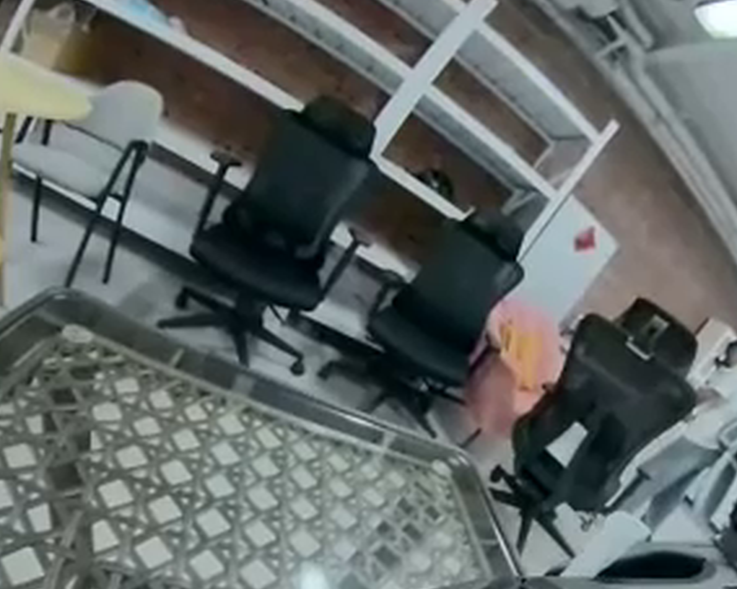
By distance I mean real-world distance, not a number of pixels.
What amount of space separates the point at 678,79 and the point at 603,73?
1.875ft

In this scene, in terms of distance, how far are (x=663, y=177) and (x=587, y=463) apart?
8.790 feet

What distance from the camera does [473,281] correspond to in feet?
6.222

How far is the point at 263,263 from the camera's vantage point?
1.565m

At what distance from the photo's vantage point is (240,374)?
48.6 centimetres

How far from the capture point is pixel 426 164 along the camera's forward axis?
8.217 ft

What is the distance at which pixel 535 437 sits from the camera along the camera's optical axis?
1.290 meters

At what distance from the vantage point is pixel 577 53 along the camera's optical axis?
232.0cm

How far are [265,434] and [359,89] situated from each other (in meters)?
2.392

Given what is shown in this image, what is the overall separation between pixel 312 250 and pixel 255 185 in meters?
0.364

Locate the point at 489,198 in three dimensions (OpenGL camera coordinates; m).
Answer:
(0.766, 0.663, -2.569)

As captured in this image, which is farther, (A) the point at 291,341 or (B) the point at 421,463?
(A) the point at 291,341

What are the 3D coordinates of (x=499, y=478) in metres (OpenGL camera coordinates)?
(0.612, -0.909, -1.720)

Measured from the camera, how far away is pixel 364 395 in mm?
1918

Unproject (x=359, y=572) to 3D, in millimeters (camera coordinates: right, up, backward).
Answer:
(-24, -250, -313)

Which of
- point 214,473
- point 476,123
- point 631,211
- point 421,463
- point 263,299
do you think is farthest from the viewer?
point 631,211

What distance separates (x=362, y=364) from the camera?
2169 mm

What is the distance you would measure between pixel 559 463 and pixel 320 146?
5.317 feet

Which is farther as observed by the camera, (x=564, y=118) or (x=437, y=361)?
(x=564, y=118)

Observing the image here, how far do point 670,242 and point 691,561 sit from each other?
3615mm

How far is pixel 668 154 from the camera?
240.7cm

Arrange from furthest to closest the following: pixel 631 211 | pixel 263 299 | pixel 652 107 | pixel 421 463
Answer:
1. pixel 631 211
2. pixel 652 107
3. pixel 263 299
4. pixel 421 463

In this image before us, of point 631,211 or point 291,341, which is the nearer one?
point 291,341
